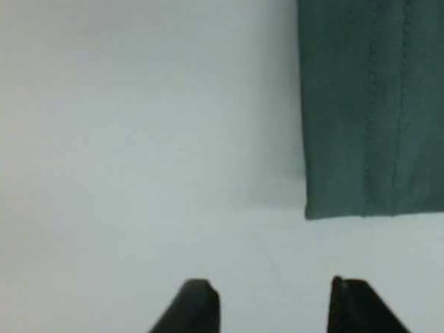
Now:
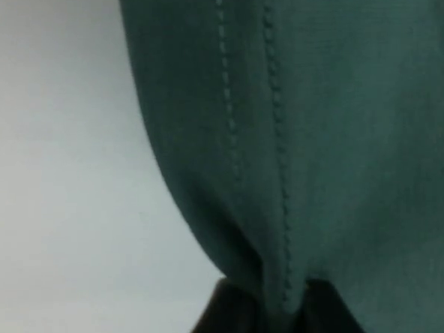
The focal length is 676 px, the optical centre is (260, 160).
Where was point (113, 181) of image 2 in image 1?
[165, 271]
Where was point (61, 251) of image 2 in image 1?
[128, 324]
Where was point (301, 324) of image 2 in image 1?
on the gripper
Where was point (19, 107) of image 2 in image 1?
[88, 217]
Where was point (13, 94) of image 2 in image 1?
[82, 207]
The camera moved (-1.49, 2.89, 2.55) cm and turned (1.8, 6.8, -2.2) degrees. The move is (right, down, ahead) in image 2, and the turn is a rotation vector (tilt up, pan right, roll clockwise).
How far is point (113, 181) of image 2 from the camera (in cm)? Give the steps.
Match in image 1: (165, 271)
Lens distortion: small
Without the rotation = (165, 271) rotated by (-1.8, -6.8, 2.2) degrees = (76, 291)
Parallax in y = 291 − 181 = 110 px
Pixels from centre = 291 − 160 = 131 px
Depth = (focal length × move down − pixels from centre × move ahead) ÷ parallax = (676 × 2.89 − 131 × 2.55) ÷ 110 = (1953.64 − 334.05) ÷ 110 = 1619.59 ÷ 110 = 14.7 cm
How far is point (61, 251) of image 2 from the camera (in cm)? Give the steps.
Match in image 1: (128, 324)
Lens distortion: small
Without the rotation = (128, 324) rotated by (-1.8, -6.8, 2.2) degrees = (34, 345)
Parallax in y = 345 − 251 = 94 px
Pixels from centre = 345 − 160 = 185 px
Depth = (focal length × move down − pixels from centre × move ahead) ÷ parallax = (676 × 2.89 − 185 × 2.55) ÷ 94 = (1953.64 − 471.75) ÷ 94 = 1481.89 ÷ 94 = 15.8 cm
